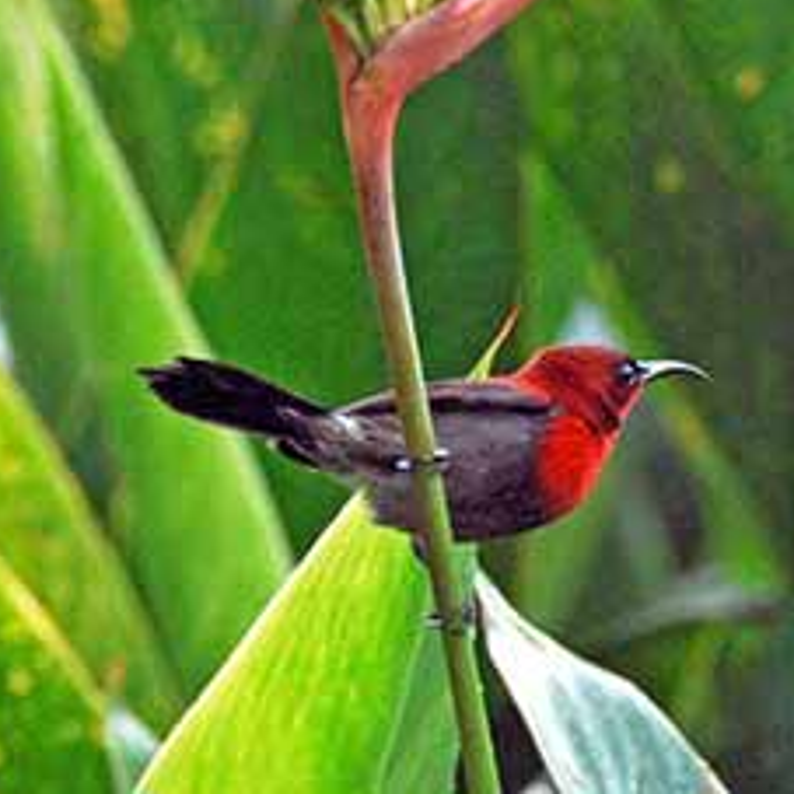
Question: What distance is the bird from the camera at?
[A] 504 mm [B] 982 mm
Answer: [B]

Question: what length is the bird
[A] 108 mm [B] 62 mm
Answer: [A]

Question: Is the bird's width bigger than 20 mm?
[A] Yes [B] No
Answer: [A]

